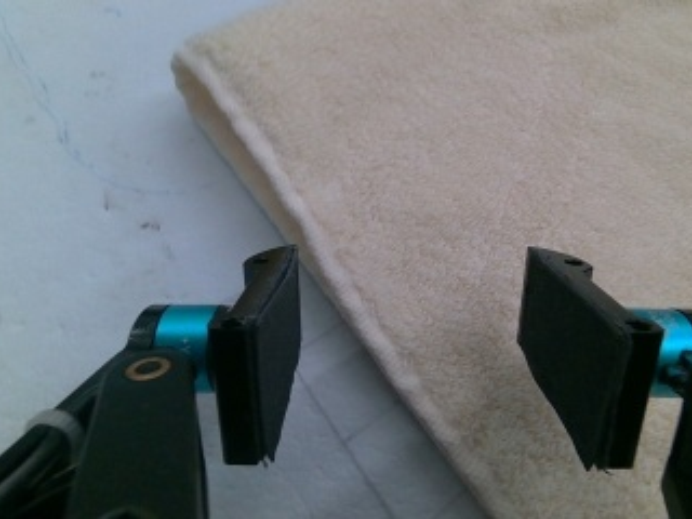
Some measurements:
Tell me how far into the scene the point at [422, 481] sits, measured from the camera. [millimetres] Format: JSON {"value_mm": 104}
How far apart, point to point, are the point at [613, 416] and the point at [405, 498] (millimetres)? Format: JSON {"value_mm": 52}
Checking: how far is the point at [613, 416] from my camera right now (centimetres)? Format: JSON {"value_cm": 6.8}
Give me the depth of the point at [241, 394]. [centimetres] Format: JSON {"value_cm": 6.9}
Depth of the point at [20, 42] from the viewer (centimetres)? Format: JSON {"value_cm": 16.4}
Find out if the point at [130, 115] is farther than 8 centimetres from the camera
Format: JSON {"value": true}
